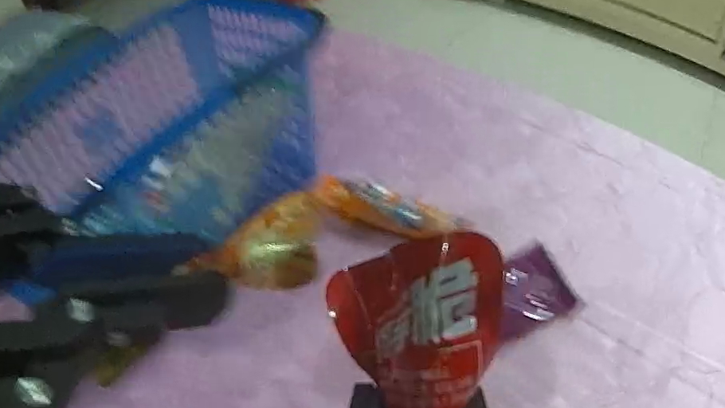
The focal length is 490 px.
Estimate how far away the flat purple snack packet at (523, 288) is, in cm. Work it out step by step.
Actual span ≈ 4.8 cm
Endpoints: (508, 258), (541, 325)
Span in pixels = √((541 − 508)² + (325 − 258)²) = 75 px
Distance = focal length × actual span ÷ span in pixels = 490 × 4.8 ÷ 75 = 31.4 cm
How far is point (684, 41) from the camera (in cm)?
118.8
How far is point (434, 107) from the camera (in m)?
0.418
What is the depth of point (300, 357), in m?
0.282
